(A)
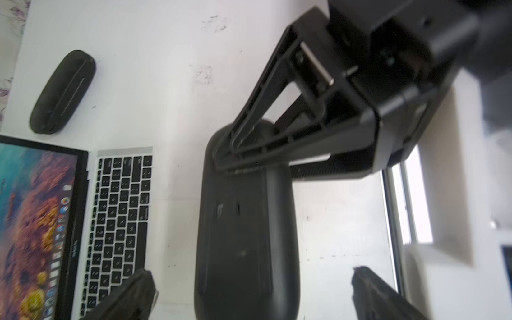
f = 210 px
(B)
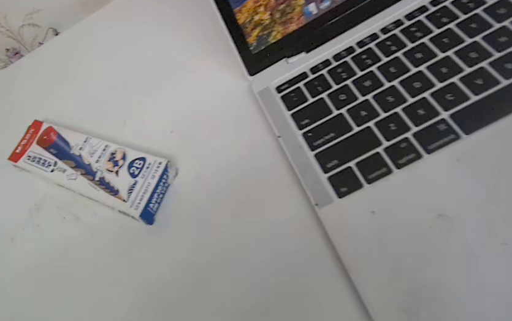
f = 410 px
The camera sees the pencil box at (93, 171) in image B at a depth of 33.4 cm.
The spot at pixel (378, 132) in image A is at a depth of 8.7 cm.
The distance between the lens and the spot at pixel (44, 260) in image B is 32.6 cm.
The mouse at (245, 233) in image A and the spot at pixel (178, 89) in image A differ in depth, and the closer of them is the mouse at (245, 233) in image A.
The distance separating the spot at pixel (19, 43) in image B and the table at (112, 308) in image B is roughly 39.0 cm.
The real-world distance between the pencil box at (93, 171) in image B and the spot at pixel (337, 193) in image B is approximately 19.7 cm.
